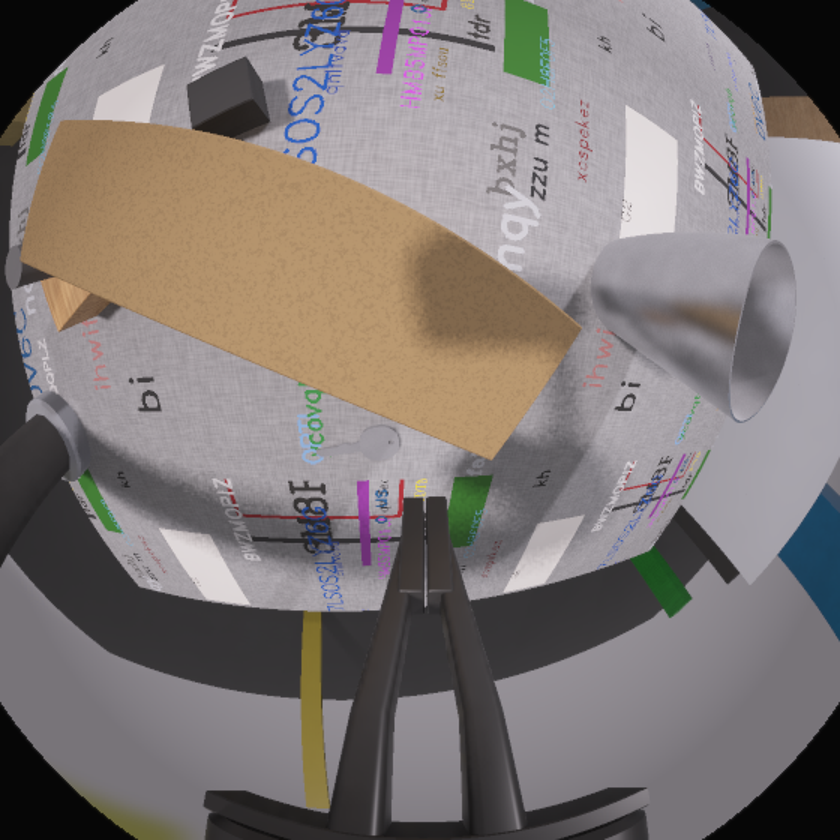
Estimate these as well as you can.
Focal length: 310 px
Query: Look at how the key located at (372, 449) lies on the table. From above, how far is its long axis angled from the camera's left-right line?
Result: approx. 4°
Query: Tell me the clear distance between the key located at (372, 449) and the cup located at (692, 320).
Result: approx. 16.6cm
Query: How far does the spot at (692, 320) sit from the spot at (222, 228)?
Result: approx. 18.0cm
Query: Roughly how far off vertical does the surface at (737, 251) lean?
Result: approx. 2°
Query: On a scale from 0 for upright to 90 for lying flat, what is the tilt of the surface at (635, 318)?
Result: approx. 7°
